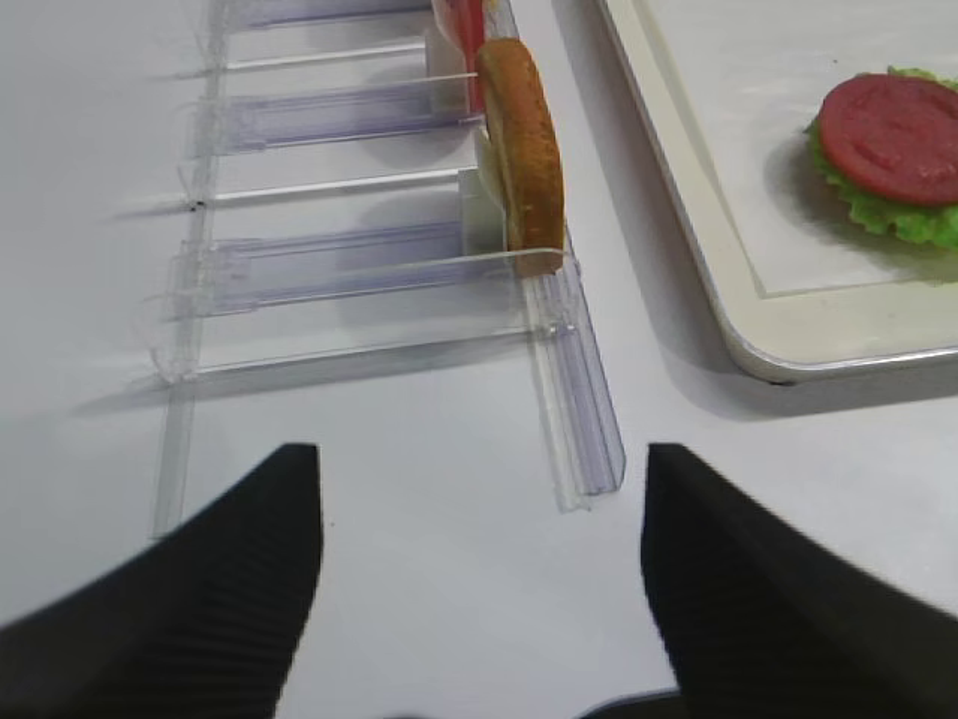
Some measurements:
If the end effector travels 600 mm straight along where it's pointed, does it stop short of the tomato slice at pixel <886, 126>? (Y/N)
N.
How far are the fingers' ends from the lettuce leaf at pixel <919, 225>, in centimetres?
From the fingertips, the distance to the lettuce leaf at pixel <919, 225> comes to 30.0 cm.
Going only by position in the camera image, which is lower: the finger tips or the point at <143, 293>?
In the camera image, the finger tips appear lower than the point at <143, 293>.
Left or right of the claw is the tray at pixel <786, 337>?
In the photo, the tray at pixel <786, 337> is found to the right of the gripper.
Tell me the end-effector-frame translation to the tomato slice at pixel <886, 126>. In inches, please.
Using the gripper's own axes, the move from the fingertips to the tomato slice at pixel <886, 126> is 7.7 in right, 1.2 in up and 10.2 in forward.
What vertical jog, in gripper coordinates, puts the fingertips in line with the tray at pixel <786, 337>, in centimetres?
The up/down move of the end effector in its own frame that lines it up with the tray at pixel <786, 337> is 5.3 cm down.
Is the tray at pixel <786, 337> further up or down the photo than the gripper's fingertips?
The tray at pixel <786, 337> is further up in the photo.
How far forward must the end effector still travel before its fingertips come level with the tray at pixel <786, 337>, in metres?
The axial distance from the jaws to the tray at pixel <786, 337> is 0.197 m.
